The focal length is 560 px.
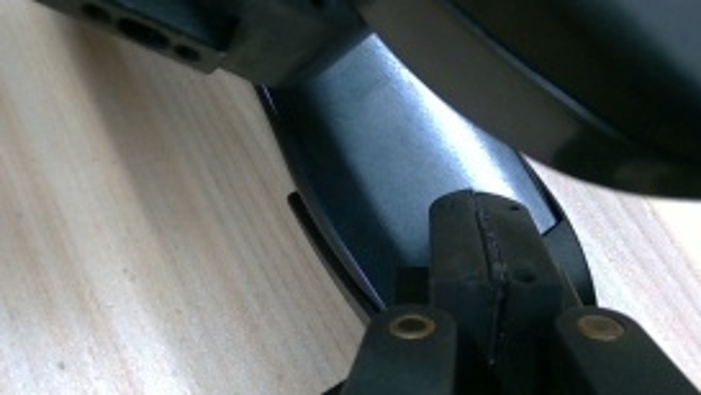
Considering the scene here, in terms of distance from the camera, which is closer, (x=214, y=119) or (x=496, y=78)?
(x=496, y=78)

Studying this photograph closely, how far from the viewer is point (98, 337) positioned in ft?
0.400

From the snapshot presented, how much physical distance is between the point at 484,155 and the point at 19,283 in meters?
0.101

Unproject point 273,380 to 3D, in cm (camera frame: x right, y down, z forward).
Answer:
(-1.6, 3.8, 11.8)

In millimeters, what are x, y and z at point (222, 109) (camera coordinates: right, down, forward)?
(-30, -21, 141)

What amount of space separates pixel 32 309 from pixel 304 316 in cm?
5.6

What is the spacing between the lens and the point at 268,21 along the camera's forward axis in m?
0.082

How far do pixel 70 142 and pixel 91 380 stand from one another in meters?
0.054

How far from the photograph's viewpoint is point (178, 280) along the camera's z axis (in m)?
0.126

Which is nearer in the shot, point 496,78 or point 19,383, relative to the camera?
point 496,78

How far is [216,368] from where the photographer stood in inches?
4.71

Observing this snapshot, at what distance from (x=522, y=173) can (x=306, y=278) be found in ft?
0.172

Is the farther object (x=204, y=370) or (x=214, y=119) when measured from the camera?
(x=214, y=119)

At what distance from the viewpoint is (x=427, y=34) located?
4.4 centimetres

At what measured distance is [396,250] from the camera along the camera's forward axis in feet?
0.329

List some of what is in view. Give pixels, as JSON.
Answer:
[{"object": "lid", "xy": [681, 14]}]

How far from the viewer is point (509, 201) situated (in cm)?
9.8

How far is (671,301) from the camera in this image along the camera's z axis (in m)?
0.123
